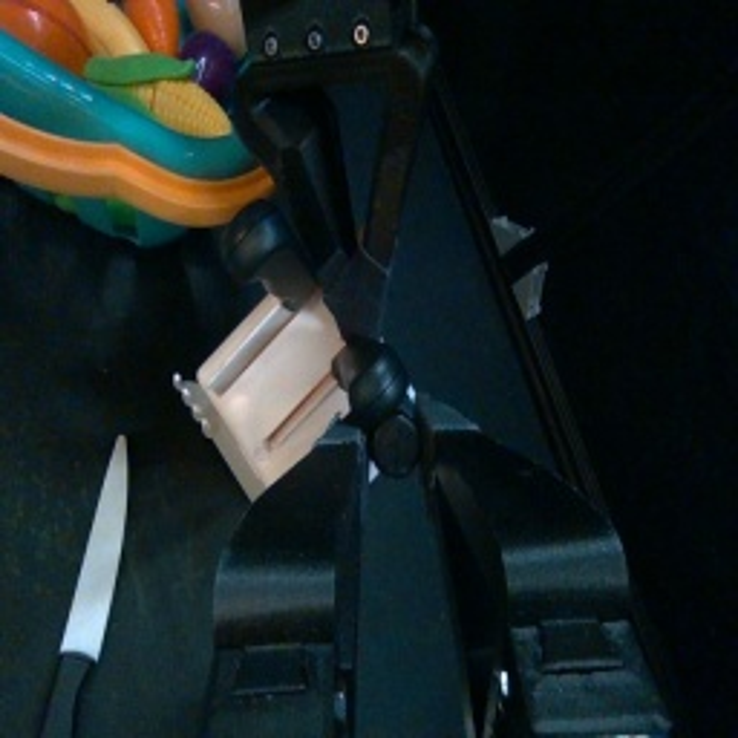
1. Order the spot at pixel (428, 592) and the spot at pixel (44, 281) by distance to the camera: which is closest?
A. the spot at pixel (44, 281)
B. the spot at pixel (428, 592)
A. the spot at pixel (44, 281)
2. how far away is the spot at pixel (44, 281) from the spot at pixel (428, 592)
A. 6.6 inches
B. 10.8 inches
B. 10.8 inches
3. The spot at pixel (59, 226) or the spot at pixel (90, 670), which one's closer?
A. the spot at pixel (90, 670)
B. the spot at pixel (59, 226)
A. the spot at pixel (90, 670)
